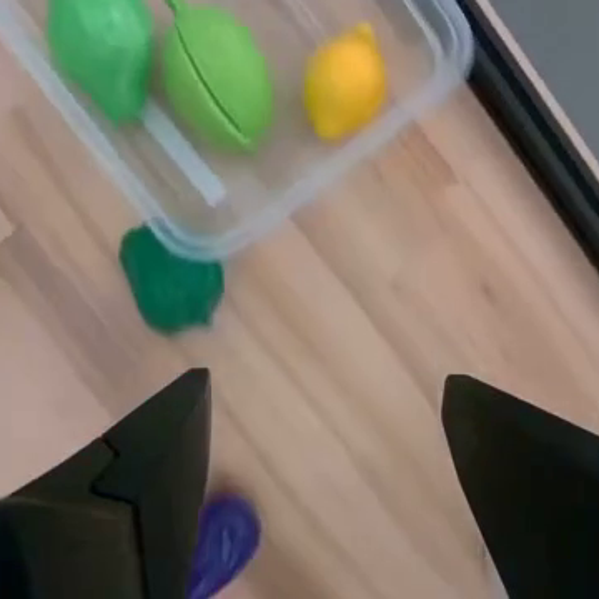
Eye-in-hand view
(1) The yellow lemon — how wide is it in reality? Roughly is fine.
Solution: 42 mm
